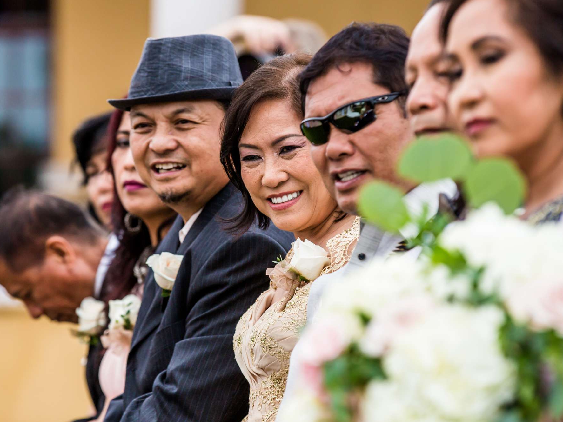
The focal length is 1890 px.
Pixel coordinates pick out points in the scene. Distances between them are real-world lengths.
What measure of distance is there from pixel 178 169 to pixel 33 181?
42.0ft

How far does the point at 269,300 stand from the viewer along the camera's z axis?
5.05m

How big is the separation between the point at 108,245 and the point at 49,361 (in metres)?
7.44

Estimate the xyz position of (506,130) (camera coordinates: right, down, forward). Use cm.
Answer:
(36, -13, 306)

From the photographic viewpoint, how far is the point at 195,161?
603cm

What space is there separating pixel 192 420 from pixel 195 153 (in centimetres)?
102

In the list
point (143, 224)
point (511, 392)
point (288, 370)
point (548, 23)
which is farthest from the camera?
point (143, 224)

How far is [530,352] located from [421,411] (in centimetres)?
18

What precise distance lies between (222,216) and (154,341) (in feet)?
1.45

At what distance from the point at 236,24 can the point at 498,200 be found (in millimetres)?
5295

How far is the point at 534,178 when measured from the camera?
3.25 meters

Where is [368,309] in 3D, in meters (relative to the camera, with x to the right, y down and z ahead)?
(0.13, 0.15, 2.80)

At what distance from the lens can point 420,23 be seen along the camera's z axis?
3528 mm

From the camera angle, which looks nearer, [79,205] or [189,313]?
[189,313]

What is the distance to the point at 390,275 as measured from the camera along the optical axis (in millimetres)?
2845

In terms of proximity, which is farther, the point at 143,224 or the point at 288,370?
the point at 143,224

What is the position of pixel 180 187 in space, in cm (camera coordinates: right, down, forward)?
(-32, -7, 600)

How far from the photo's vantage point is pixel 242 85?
5.32 meters

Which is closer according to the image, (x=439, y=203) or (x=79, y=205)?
(x=439, y=203)

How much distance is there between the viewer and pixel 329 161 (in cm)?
419

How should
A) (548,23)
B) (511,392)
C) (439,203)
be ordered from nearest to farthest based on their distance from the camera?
(511,392), (548,23), (439,203)

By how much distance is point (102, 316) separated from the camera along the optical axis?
7432 millimetres

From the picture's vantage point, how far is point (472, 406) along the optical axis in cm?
249
